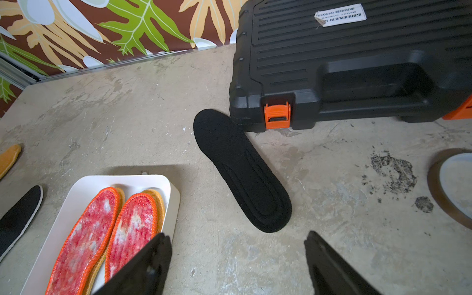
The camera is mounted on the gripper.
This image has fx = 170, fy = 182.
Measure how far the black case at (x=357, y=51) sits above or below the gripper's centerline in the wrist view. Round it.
up by 0.10 metres
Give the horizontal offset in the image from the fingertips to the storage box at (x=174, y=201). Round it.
left by 0.09 metres
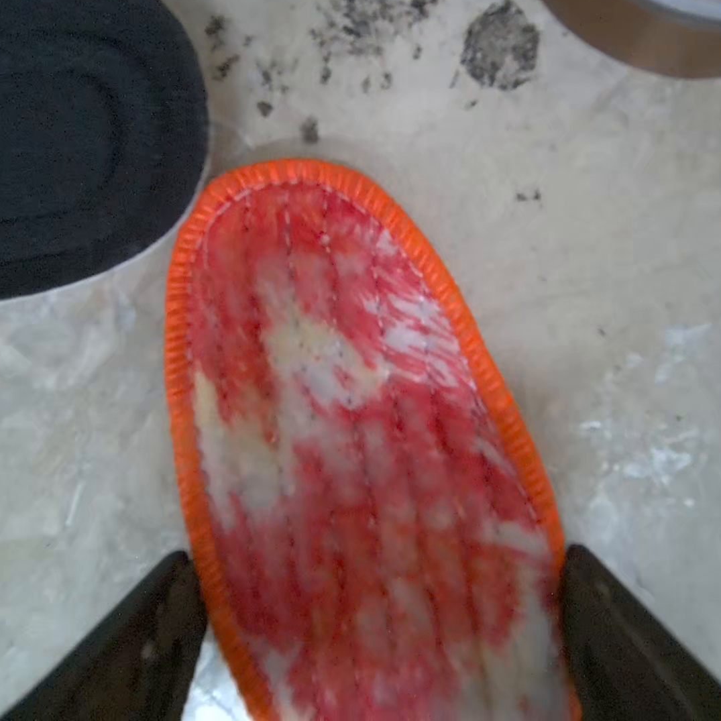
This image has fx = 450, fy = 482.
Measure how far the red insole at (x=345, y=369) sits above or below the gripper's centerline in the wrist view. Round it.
up by 0.04 metres
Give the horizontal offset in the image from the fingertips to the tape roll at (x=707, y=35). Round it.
right by 0.06 metres
